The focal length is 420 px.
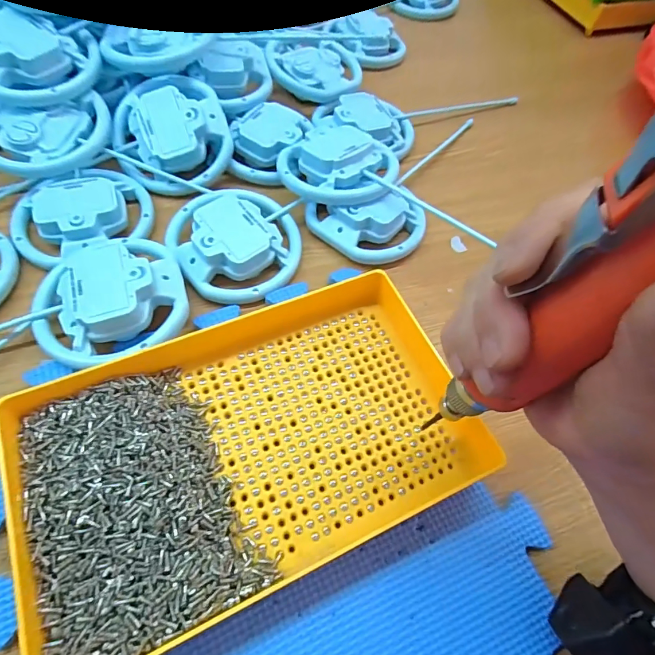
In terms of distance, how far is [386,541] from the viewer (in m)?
0.243

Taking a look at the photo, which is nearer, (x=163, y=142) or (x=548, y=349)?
(x=548, y=349)

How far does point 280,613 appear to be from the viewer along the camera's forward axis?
0.222 metres

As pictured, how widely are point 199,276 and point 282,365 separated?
0.325 ft

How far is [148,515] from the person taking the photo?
0.692 feet

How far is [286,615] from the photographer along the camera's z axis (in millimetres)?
222

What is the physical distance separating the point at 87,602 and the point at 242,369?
141 mm

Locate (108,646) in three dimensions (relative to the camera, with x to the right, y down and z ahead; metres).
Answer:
(-0.097, 0.142, 0.188)

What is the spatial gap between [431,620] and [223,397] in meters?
0.170

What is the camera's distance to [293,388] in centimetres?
27.4

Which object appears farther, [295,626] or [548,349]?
[295,626]

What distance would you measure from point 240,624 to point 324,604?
0.044 meters

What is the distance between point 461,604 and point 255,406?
0.160 metres

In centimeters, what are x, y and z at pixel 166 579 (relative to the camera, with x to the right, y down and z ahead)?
(-7.6, 11.8, 19.9)

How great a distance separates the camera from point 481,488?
263 millimetres

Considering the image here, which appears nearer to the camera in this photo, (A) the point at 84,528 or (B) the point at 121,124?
(A) the point at 84,528

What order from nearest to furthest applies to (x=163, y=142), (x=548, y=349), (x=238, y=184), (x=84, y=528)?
(x=548, y=349) < (x=84, y=528) < (x=163, y=142) < (x=238, y=184)

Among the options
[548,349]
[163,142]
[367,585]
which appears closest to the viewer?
[548,349]

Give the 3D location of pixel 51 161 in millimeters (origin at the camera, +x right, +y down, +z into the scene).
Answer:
(-226, -136, 346)

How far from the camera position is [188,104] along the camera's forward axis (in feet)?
1.194

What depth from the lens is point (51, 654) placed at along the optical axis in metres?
0.184

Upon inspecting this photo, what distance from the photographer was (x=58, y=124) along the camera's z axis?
1.173ft

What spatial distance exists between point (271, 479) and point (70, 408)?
4.78 inches
